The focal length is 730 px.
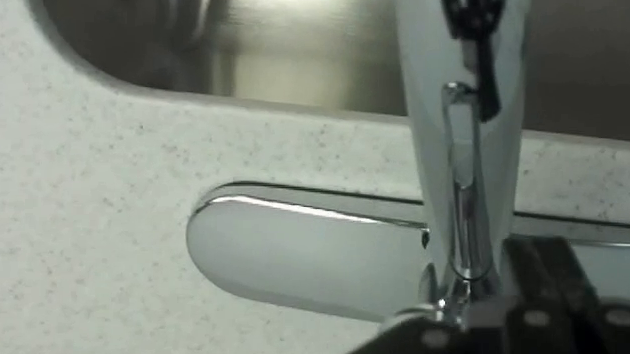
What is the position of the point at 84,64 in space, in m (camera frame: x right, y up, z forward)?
(-0.094, 0.046, 0.316)

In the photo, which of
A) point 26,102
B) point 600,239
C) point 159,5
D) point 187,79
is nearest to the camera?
point 600,239

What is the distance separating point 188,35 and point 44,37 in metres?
0.119

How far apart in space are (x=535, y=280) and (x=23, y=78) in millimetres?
249

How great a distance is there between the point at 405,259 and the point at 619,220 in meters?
0.094

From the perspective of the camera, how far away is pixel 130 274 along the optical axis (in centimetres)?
36.1

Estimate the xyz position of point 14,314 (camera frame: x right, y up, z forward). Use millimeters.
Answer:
(-150, -70, 387)

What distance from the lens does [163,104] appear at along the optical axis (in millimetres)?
313

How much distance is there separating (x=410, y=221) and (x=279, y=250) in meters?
0.059

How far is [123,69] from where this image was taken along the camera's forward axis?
1.098 feet

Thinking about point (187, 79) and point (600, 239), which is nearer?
point (600, 239)

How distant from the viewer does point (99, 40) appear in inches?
13.39

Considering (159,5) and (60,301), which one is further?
(159,5)

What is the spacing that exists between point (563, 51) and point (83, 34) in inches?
10.31

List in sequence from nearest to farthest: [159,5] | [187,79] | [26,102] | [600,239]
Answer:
[600,239] → [26,102] → [187,79] → [159,5]

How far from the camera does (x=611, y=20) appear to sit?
411 millimetres

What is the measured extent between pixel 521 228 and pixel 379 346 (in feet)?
0.678

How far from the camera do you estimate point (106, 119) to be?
32.2cm

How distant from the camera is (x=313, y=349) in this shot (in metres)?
0.367

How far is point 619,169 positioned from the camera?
0.291m

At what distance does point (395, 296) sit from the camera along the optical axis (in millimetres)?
325

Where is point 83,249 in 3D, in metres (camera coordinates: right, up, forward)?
(-0.108, -0.034, 0.358)
